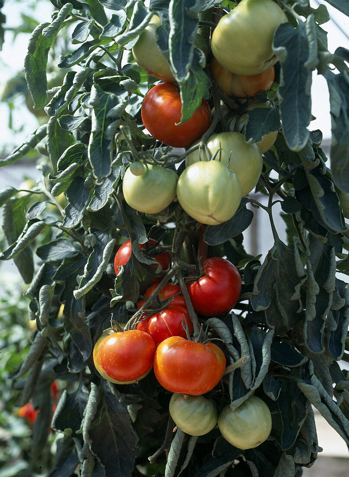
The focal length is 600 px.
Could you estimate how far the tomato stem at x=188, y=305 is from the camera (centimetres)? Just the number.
66.9
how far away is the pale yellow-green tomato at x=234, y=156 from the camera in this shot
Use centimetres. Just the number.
60.6
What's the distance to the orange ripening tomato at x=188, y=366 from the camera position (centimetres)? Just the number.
61.8
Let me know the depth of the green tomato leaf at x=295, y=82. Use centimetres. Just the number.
56.4
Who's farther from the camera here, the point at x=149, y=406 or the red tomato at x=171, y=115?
point at x=149, y=406
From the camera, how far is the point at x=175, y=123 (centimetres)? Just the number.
63.5
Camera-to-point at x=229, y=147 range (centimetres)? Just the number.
60.6
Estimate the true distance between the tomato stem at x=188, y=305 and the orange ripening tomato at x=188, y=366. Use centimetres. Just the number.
7.7
